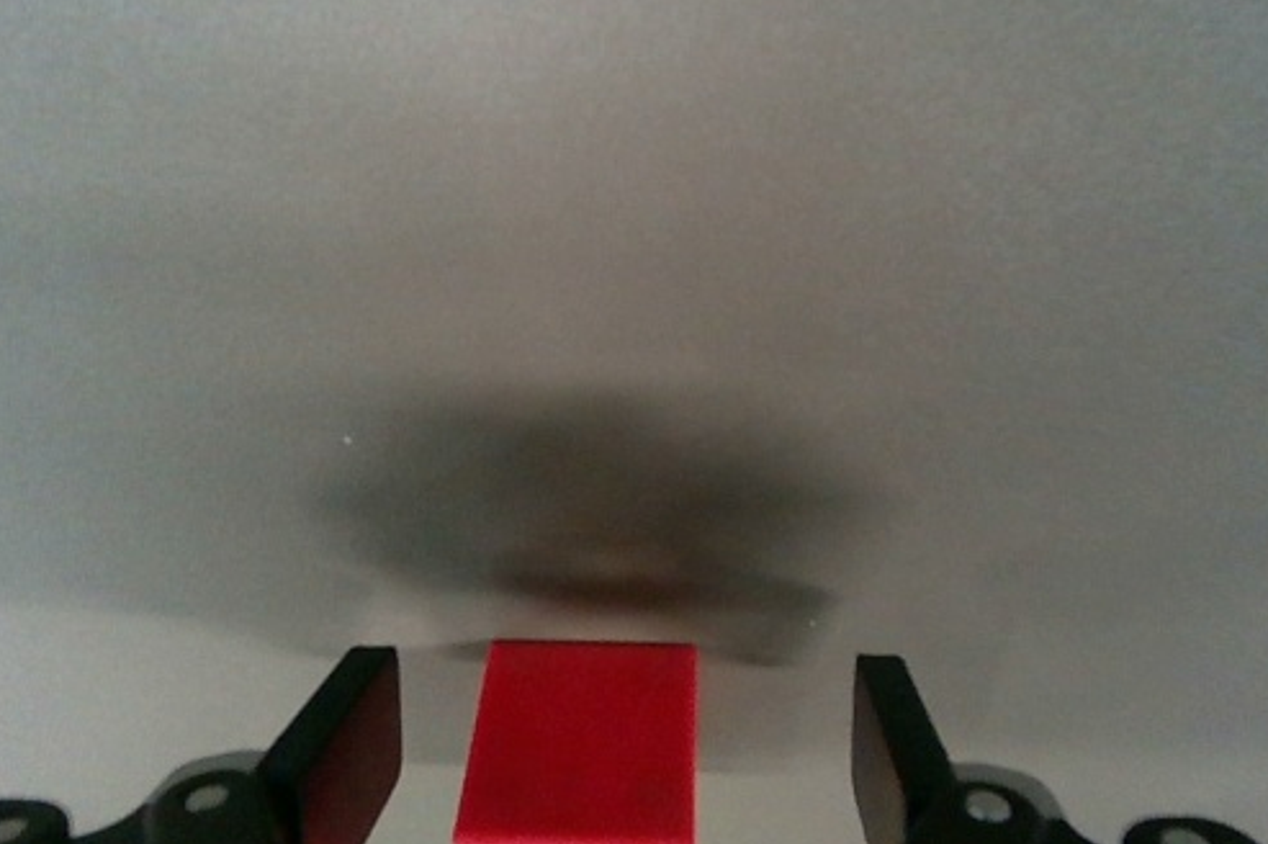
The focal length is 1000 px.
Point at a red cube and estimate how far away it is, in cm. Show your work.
Position in the image: (579, 788)
Edges: (462, 794), (696, 797)
Apparent size = √((696 − 462)² + (797 − 794)²) = 234 px
True size ≈ 3.3 cm
Distance = focal length × true size ÷ apparent size = 1000 × 3.3 ÷ 234 = 14.1 cm
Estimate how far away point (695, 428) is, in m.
0.133
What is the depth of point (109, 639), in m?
0.161
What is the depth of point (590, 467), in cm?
13.8
